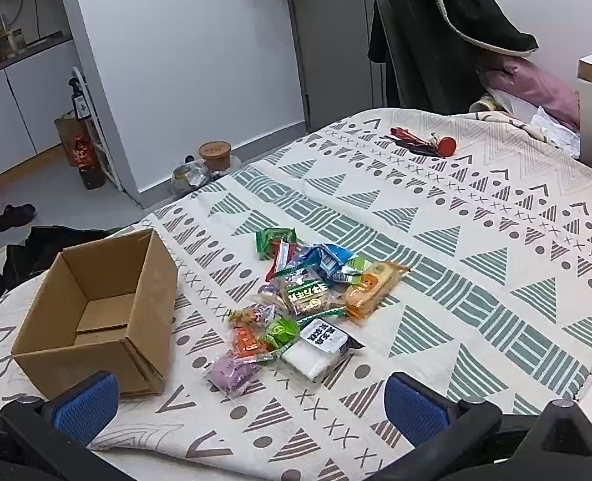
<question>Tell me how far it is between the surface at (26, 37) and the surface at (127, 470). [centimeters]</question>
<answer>302.7 centimeters</answer>
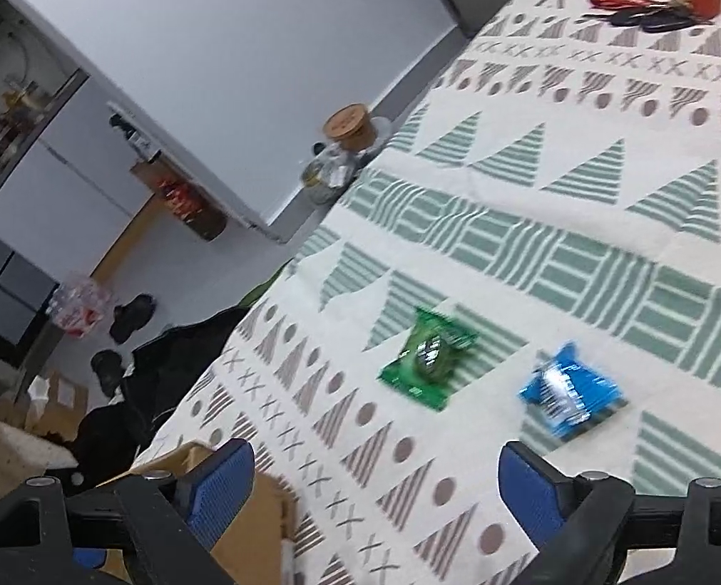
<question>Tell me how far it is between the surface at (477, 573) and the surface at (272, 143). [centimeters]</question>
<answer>132.4 centimeters</answer>
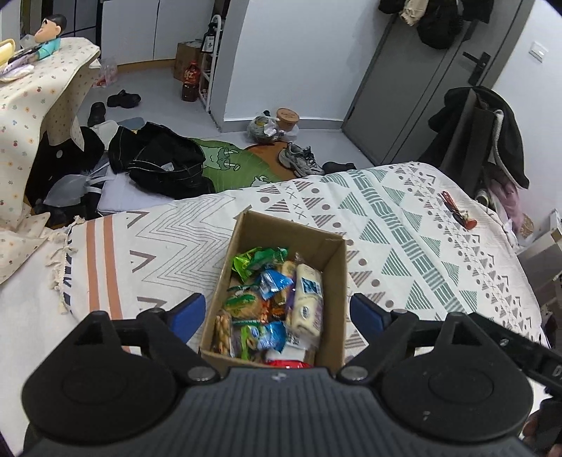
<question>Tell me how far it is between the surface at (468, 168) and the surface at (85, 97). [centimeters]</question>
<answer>225.2 centimeters</answer>
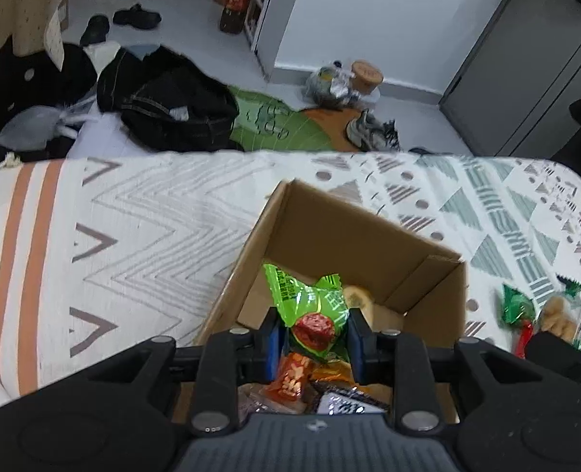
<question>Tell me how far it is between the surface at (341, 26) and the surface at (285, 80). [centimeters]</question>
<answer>30.5 centimeters</answer>
